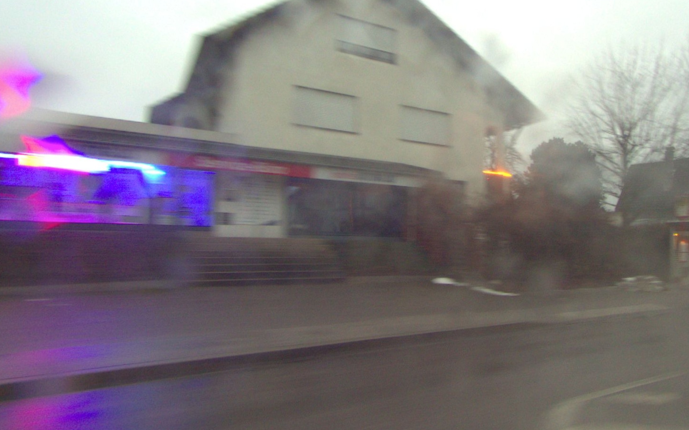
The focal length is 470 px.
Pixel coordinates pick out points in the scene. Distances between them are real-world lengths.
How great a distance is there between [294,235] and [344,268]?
82.2 inches

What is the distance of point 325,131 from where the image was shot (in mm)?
17016

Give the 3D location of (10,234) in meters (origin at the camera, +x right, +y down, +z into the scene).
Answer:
(-7.67, 0.46, 11.62)

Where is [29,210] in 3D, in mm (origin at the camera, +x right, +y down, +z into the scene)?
(-8723, -106, 13962)

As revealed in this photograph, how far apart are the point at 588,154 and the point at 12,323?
81.3ft

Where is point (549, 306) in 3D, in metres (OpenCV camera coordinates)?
(4.90, 2.10, 10.65)

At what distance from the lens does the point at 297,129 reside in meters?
16.6

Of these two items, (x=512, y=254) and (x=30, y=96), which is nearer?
(x=30, y=96)

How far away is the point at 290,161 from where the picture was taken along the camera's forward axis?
15001mm

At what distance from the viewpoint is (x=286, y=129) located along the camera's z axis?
1640 centimetres

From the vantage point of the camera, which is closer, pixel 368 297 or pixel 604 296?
pixel 368 297

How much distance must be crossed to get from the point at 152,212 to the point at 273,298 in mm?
5868

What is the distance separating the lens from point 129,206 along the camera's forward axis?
1467 centimetres

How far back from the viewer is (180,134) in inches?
589

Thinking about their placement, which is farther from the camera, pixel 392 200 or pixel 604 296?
pixel 392 200

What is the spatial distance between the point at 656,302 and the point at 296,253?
10283mm

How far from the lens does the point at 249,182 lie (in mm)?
15736

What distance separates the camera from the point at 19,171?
43.9 ft

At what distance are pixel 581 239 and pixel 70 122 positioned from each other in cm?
1738

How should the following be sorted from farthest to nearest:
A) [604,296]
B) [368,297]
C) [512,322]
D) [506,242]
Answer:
[506,242], [604,296], [368,297], [512,322]

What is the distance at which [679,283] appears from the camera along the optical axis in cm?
1487

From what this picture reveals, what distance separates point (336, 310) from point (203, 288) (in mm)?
4008

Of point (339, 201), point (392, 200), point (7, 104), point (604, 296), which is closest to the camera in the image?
point (604, 296)
